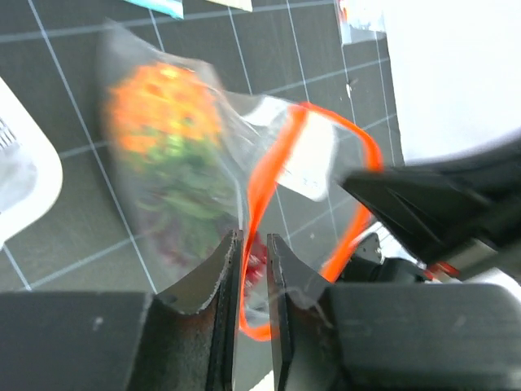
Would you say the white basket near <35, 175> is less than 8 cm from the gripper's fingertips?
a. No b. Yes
a.
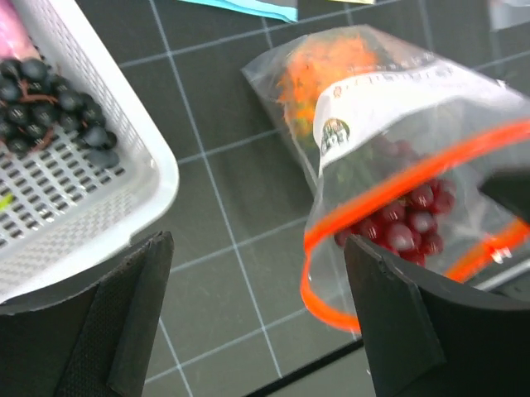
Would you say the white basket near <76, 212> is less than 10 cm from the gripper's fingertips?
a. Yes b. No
b.
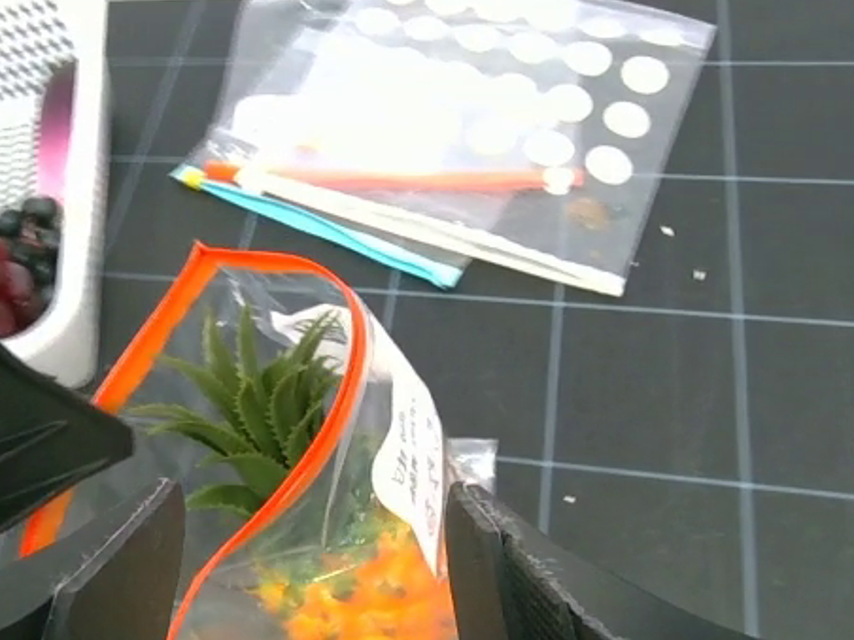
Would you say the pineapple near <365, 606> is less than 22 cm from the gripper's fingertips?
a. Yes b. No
a.
